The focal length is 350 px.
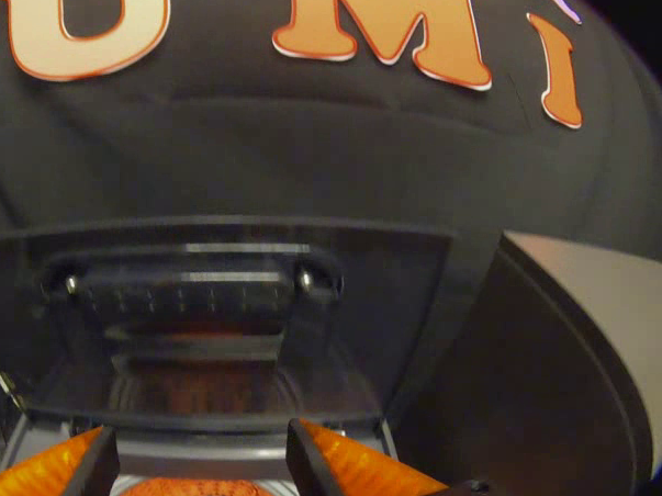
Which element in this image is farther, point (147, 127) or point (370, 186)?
point (370, 186)

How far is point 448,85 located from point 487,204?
26.6 centimetres

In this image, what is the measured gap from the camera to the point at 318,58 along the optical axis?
1.548 ft

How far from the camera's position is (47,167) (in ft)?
1.49

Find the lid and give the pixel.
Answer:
(200, 322)

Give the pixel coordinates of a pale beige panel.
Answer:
(628, 344)

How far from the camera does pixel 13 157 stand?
42.2 cm

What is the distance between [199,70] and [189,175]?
199 millimetres

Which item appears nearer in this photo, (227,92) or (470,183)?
(227,92)

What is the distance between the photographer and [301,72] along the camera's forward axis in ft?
1.57

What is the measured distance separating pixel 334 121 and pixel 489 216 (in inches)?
14.76

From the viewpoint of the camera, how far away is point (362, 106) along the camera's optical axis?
0.53m

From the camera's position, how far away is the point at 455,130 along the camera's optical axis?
1.869 ft

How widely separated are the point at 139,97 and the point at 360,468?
575 mm

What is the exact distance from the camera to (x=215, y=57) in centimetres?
44.0

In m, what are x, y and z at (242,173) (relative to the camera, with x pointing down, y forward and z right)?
(-0.137, 0.543, -0.135)

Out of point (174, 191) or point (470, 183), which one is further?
point (470, 183)

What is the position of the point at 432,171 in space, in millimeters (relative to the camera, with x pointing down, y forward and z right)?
(-154, 602, 190)

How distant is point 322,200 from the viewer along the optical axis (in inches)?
23.28
